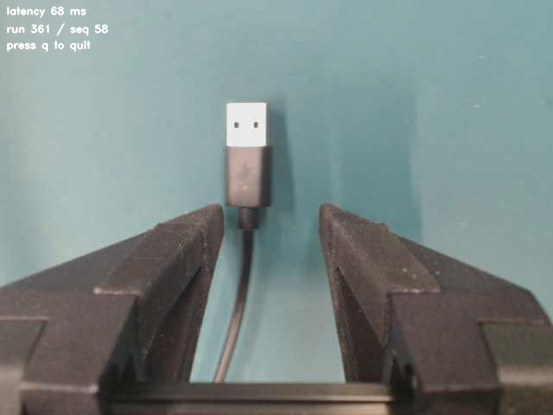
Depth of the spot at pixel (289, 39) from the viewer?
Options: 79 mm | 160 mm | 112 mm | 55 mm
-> 160 mm
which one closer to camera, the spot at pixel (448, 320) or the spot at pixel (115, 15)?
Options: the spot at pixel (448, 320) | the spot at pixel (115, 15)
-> the spot at pixel (448, 320)
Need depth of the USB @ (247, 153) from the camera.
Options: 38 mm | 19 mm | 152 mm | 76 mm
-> 152 mm
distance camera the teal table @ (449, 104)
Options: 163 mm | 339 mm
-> 163 mm
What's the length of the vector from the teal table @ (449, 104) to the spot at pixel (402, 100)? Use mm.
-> 14 mm
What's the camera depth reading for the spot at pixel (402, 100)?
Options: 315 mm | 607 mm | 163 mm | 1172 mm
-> 163 mm
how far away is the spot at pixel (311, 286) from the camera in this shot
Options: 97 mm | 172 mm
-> 172 mm
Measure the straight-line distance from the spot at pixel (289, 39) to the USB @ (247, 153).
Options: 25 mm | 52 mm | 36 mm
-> 36 mm
